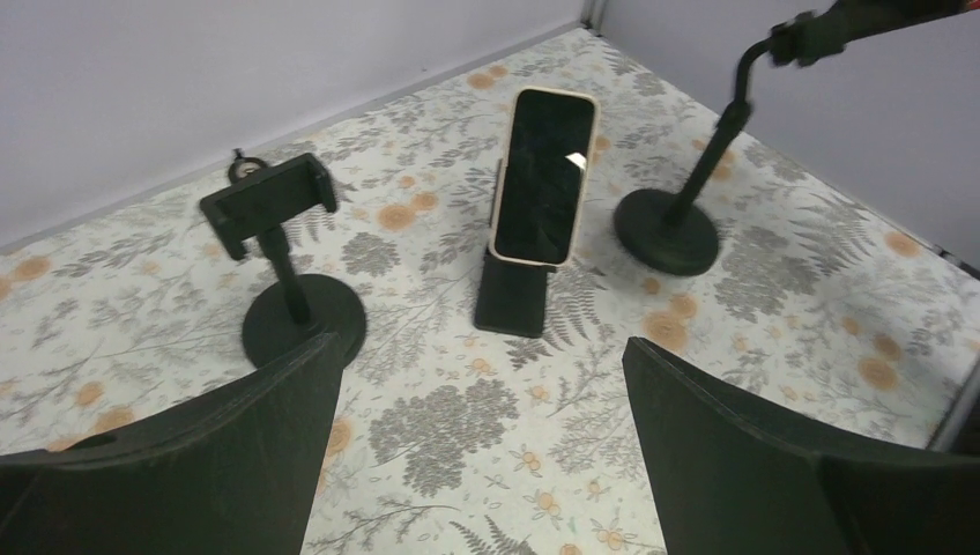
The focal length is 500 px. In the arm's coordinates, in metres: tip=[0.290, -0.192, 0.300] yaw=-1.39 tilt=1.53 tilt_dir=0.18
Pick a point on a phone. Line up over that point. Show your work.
Phone: pixel (542, 178)
Going straight down, the gripper lands at: (453, 537)
Error right in the image: about 0.059 m
Error up in the image: about 0.259 m
Image right, in the arm's axes = (cos(yaw), sin(yaw)) = (cos(-1.39), sin(-1.39)) = (0.180, -0.984)
Image up, in the arm's axes = (-sin(yaw), cos(yaw)) = (0.984, 0.180)
Move = error right * image right + error up * image up = 0.059 * (0.180, -0.984) + 0.259 * (0.984, 0.180) = (0.265, -0.011) m
New position = tip + move = (0.290, -0.192) + (0.265, -0.011) = (0.555, -0.203) m
Distance to move = sqrt(0.265^2 + (-0.011)^2) = 0.265 m
Lined up to begin with (within 0.02 m)? 0.265 >= 0.02, so no
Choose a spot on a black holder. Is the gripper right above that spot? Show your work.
Black holder: pixel (307, 306)
Going straight down, the gripper lands at: (453, 537)
Error right in the image: about -0.139 m
Error up in the image: about 0.173 m
Image right, in the arm's axes = (cos(yaw), sin(yaw)) = (cos(-1.39), sin(-1.39)) = (0.180, -0.984)
Image up, in the arm's axes = (-sin(yaw), cos(yaw)) = (0.984, 0.180)
Move = error right * image right + error up * image up = -0.139 * (0.180, -0.984) + 0.173 * (0.984, 0.180) = (0.145, 0.168) m
New position = tip + move = (0.290, -0.192) + (0.145, 0.168) = (0.435, -0.024) m
Distance to move = sqrt(0.145^2 + 0.168^2) = 0.222 m
Lined up (within 0.02 m)? 0.222 >= 0.02, so no
